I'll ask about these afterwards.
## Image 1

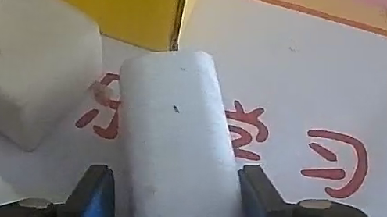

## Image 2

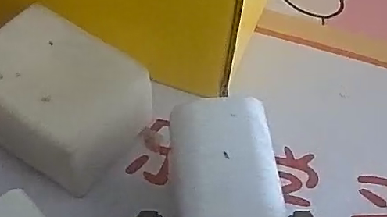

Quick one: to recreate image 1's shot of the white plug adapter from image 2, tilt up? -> No
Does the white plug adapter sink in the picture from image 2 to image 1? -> No
